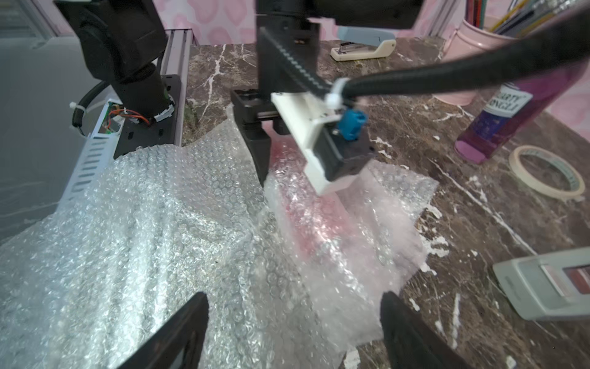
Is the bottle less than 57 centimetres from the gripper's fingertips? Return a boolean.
True

